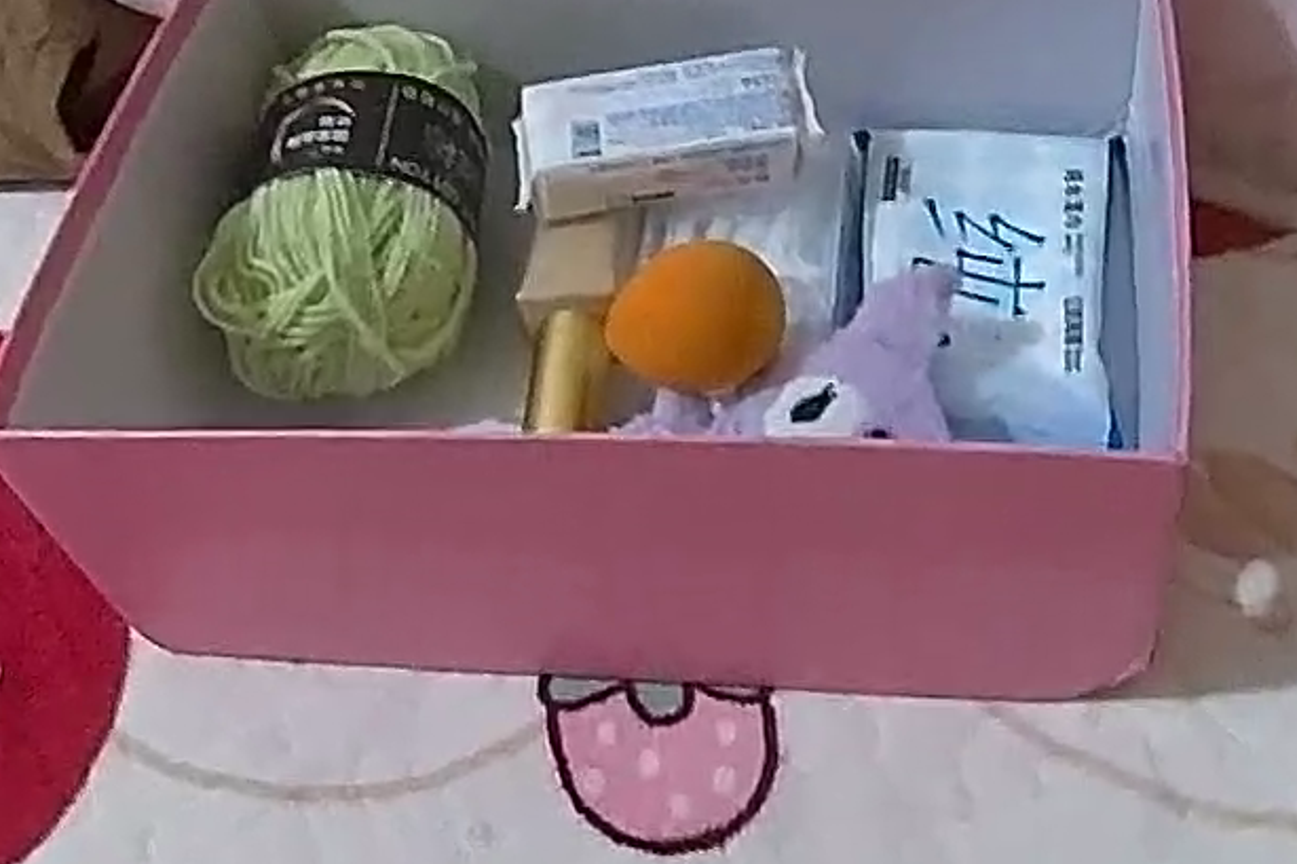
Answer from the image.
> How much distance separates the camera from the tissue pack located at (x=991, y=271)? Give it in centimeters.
45.2 centimeters
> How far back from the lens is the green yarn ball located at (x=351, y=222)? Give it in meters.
0.418 meters
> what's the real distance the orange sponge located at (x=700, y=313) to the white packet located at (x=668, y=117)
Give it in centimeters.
8.0 centimeters
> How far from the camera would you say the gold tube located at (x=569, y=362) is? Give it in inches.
17.2 inches
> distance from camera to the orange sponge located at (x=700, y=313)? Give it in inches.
15.7 inches
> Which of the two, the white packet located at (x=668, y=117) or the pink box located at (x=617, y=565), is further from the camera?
The white packet
